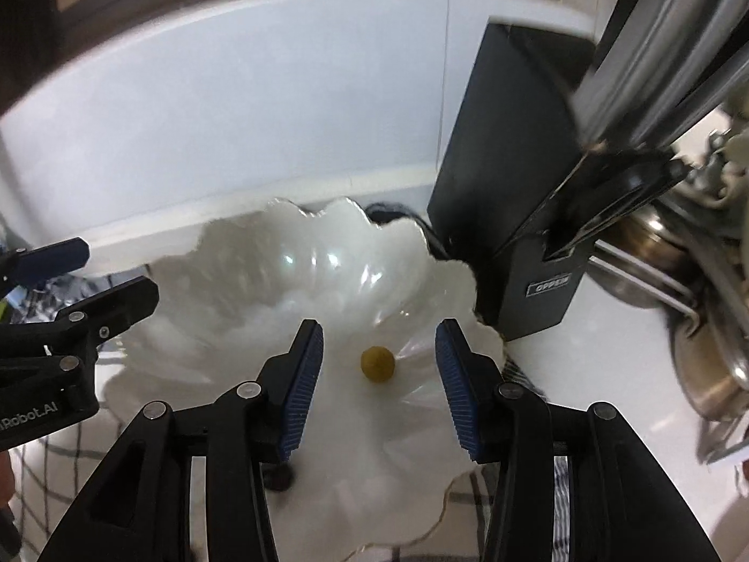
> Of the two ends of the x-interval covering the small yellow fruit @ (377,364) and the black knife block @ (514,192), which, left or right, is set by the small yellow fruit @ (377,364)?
Left
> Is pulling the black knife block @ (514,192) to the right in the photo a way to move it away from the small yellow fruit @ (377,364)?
Yes
